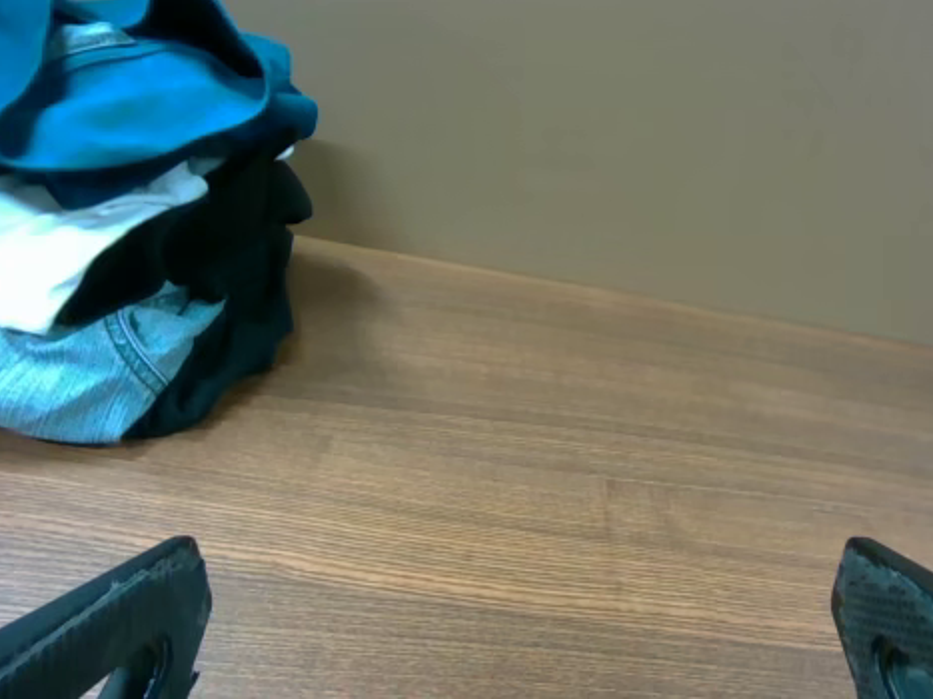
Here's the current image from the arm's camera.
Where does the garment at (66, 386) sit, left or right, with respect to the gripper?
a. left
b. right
a

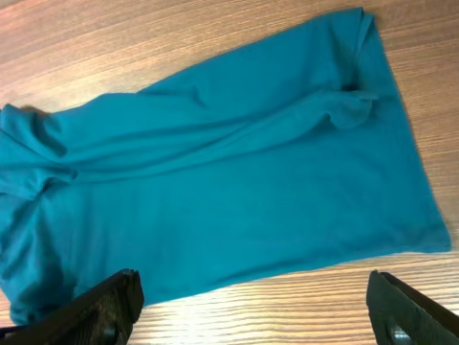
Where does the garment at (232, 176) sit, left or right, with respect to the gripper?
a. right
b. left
b

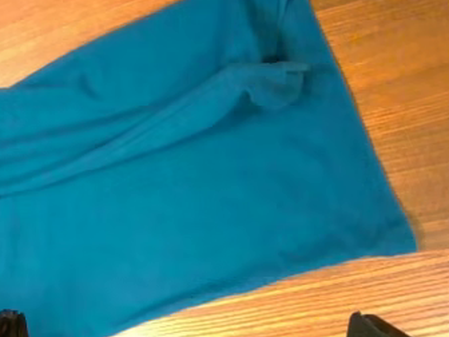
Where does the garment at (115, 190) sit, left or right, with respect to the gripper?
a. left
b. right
a

